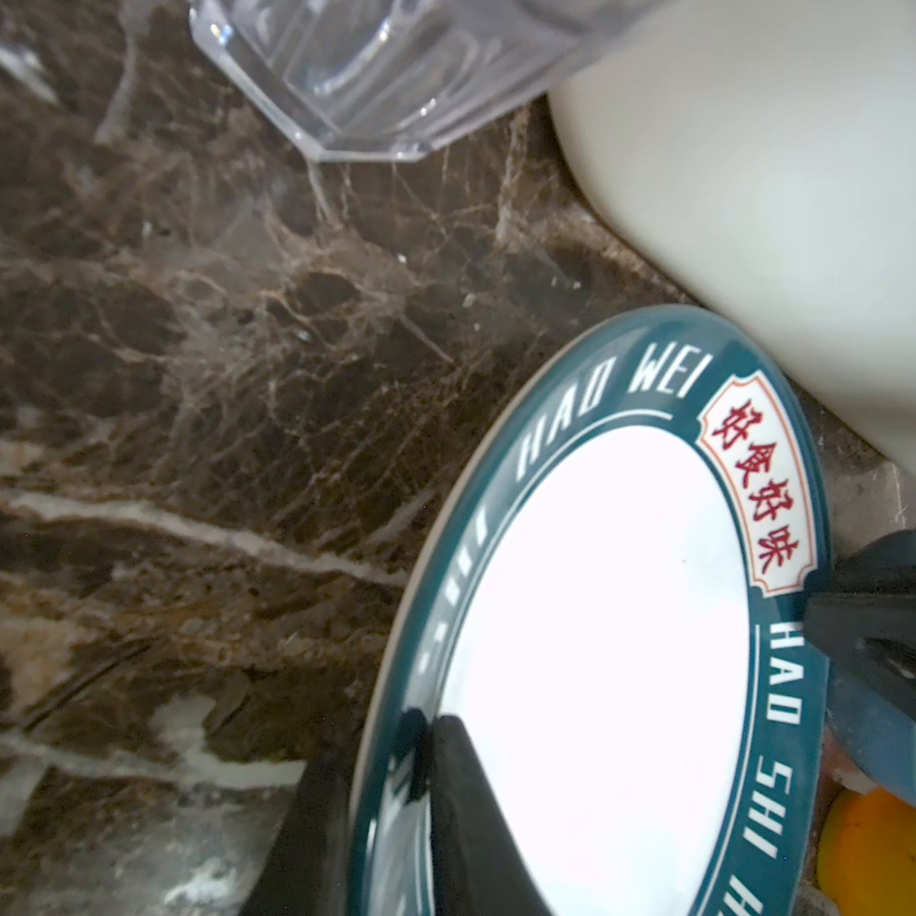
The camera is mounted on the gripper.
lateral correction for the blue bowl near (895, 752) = Right.
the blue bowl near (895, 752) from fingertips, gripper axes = 7.9 inches to the right / 3.9 inches down / 2.7 inches forward.
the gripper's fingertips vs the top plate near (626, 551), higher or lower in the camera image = Lower.
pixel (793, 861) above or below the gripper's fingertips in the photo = Below.
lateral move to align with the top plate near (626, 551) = 2.8 inches to the right.
